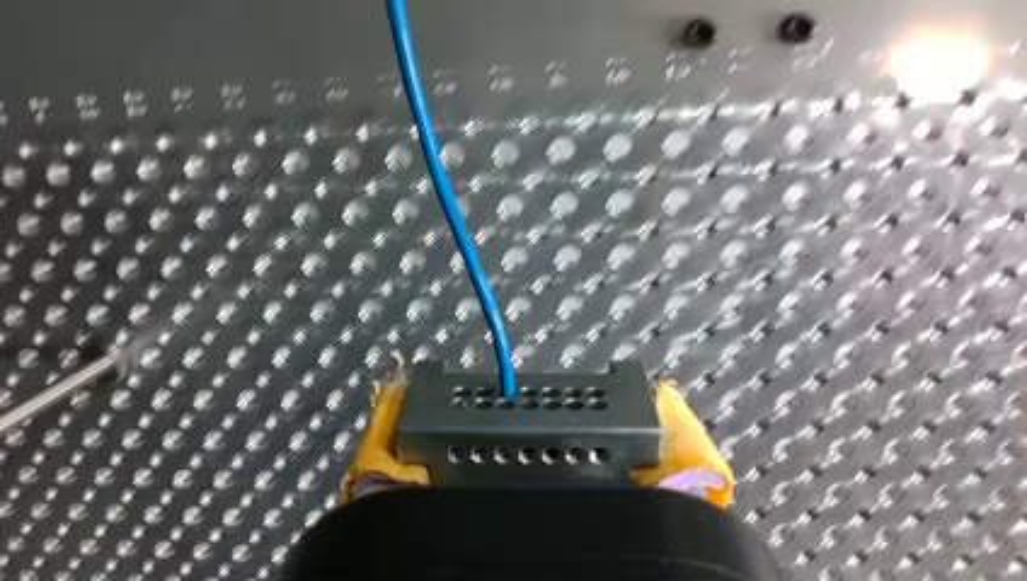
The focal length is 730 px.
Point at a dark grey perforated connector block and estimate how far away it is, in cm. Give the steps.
Pixel: (567, 434)
Edge pixels: (400, 423), (657, 423)
Apparent size = 657 - 400 = 257 px
True size: about 4.0 cm
Depth = focal length * true size / apparent size = 730 * 4.0 / 257 = 11.4 cm
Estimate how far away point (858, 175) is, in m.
0.247
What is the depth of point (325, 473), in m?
0.320
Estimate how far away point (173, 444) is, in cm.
32.9
